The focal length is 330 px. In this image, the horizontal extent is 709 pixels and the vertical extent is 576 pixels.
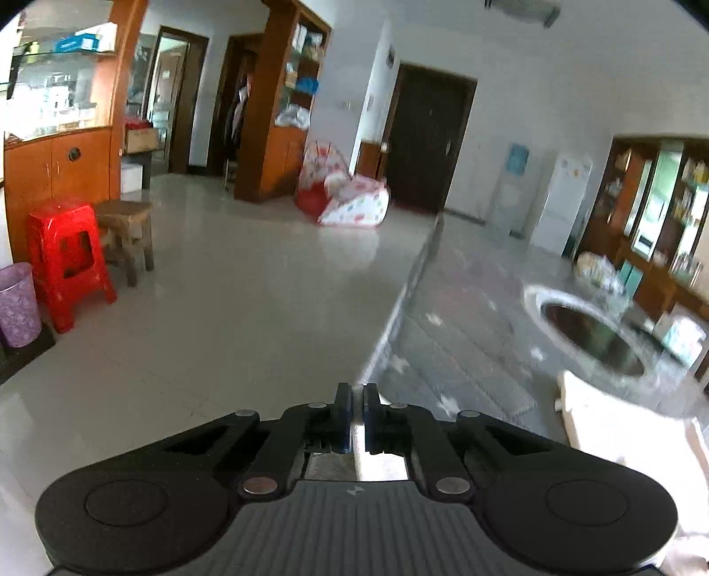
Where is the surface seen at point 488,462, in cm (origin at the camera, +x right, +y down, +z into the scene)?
(3.1, 3.6, 6.8)

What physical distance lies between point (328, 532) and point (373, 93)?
4.141 metres

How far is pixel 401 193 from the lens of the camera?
4.381m

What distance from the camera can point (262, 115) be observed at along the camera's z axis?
8.800 feet

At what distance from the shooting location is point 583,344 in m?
0.428

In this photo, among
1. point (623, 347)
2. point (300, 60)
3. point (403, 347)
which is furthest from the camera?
point (300, 60)

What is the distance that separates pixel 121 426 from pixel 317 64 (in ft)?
12.671

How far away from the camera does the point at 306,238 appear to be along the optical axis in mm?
2573

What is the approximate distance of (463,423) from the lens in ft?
0.282

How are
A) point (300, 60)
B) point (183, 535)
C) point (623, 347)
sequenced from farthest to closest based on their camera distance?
point (300, 60) > point (623, 347) > point (183, 535)

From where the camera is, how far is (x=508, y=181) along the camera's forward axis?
12.453ft

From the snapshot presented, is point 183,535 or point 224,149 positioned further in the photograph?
point 224,149

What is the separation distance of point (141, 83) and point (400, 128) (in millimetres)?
3566

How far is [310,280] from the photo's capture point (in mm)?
1976

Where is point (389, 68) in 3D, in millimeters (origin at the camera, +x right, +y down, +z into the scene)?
(425, -3165, 3425)

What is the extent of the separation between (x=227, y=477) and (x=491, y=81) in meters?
4.799

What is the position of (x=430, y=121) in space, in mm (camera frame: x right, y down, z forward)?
(1002, -2577, 3857)

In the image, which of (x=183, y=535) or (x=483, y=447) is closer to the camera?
(x=183, y=535)

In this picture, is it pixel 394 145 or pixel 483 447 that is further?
pixel 394 145

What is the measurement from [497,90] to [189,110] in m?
4.106

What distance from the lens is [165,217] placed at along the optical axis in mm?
2423

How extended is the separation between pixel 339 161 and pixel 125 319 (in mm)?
2942

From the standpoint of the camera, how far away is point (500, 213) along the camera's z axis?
3.980m
